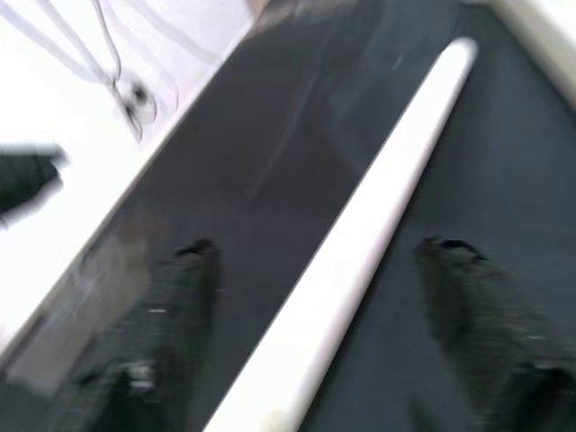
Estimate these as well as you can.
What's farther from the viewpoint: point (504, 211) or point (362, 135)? point (362, 135)
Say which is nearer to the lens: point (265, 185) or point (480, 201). point (480, 201)
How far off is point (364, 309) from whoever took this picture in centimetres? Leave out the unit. 20
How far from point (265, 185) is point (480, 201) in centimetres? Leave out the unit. 15
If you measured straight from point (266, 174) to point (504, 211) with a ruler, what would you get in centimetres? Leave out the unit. 17
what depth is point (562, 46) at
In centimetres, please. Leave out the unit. 25
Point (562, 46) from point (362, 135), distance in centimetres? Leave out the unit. 14
